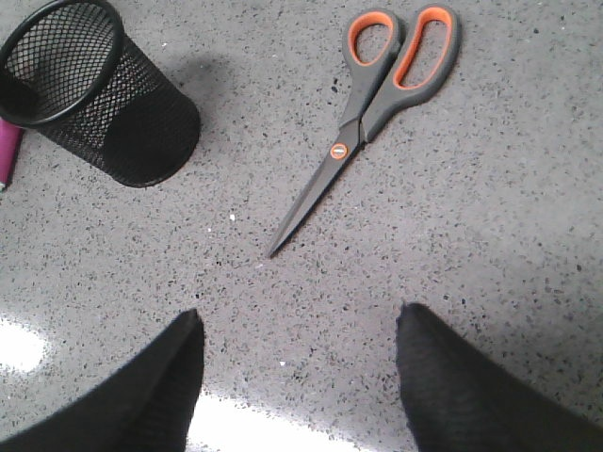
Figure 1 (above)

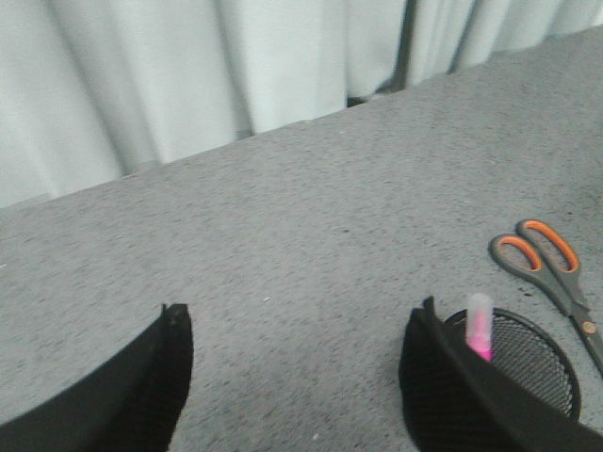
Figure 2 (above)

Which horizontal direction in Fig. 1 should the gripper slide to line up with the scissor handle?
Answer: right
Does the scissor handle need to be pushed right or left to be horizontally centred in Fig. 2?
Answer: left
